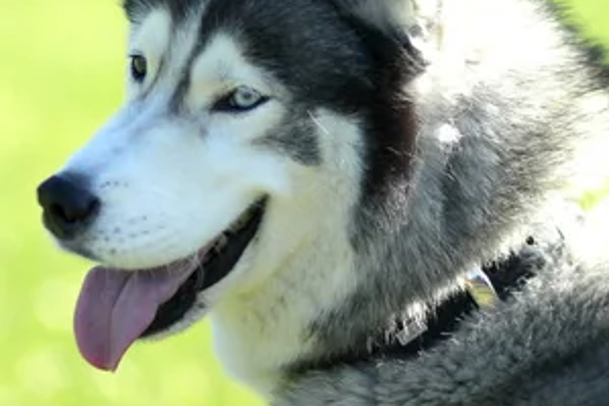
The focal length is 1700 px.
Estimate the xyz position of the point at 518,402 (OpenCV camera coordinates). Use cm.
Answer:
(48, 45, 389)

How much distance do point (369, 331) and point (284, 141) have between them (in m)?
0.50

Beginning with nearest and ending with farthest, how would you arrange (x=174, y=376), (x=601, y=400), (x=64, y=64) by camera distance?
1. (x=601, y=400)
2. (x=174, y=376)
3. (x=64, y=64)

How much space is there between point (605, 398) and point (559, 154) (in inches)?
25.8

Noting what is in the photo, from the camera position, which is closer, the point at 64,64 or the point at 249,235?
the point at 249,235

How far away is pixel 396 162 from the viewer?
4.06 meters

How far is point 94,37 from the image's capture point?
15961 mm

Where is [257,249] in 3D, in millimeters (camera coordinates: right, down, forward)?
(-115, 114, 4159)

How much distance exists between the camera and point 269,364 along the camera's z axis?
432 centimetres

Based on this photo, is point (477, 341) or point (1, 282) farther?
point (1, 282)

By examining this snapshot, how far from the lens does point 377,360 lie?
413 centimetres

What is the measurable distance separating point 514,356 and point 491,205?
1.24 ft

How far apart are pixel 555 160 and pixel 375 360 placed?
0.65m

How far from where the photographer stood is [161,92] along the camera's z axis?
4.27 metres

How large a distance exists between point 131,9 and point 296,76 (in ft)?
2.27

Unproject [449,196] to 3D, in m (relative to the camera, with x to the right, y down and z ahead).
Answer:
(0.35, -0.02, 4.09)

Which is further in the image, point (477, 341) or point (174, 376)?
point (174, 376)

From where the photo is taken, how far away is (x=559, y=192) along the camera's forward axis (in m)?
4.19

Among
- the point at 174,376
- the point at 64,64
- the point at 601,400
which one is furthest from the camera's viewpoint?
the point at 64,64

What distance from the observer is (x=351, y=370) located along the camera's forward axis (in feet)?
13.6

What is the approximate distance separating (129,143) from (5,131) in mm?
8404

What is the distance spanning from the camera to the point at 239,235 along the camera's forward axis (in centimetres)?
418

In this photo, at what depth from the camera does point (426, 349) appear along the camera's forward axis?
4068 millimetres
